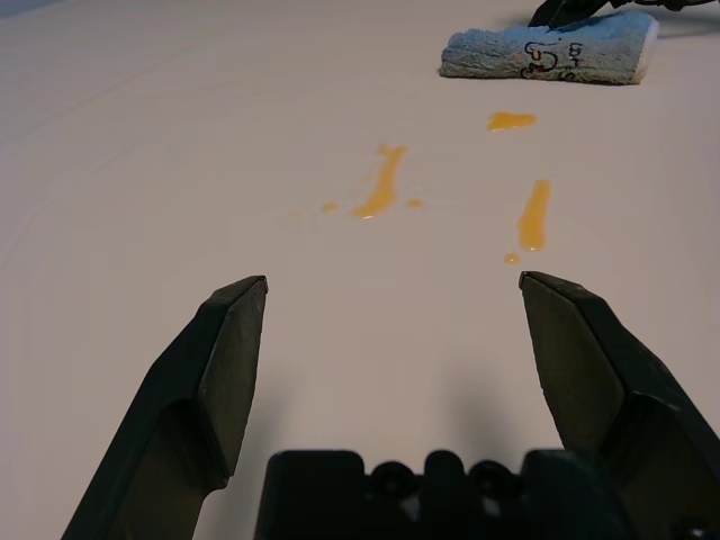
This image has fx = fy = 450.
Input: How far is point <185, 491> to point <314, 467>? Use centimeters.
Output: 3.2 cm
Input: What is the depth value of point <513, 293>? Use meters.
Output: 0.194 m
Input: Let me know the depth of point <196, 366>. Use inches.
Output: 3.2 in
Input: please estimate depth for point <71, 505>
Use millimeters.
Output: 136 mm
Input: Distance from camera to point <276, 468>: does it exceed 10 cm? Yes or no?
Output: no
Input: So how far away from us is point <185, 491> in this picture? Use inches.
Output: 3.1 in
